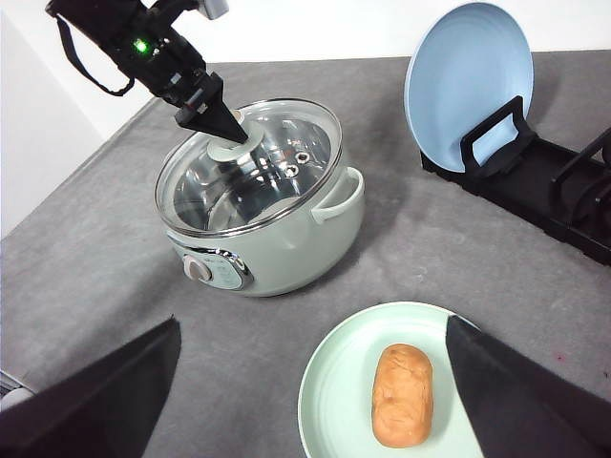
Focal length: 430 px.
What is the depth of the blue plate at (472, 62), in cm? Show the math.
Actual span ≈ 19.0 cm
Edge pixels: (412, 131), (521, 31)
Span in pixels = √((521 − 412)² + (131 − 31)²) = 148 px
Distance = focal length × actual span / span in pixels = 430 × 19.0 / 148 = 55.2 cm
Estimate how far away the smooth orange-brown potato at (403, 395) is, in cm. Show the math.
Actual span ≈ 5.0 cm
Edge pixels: (372, 395), (431, 395)
Span in pixels = 431 − 372 = 59 px
Distance = focal length × actual span / span in pixels = 430 × 5.0 / 59 = 36.4 cm
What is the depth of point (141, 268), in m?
0.653
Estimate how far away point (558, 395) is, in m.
0.082
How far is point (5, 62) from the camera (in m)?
1.299
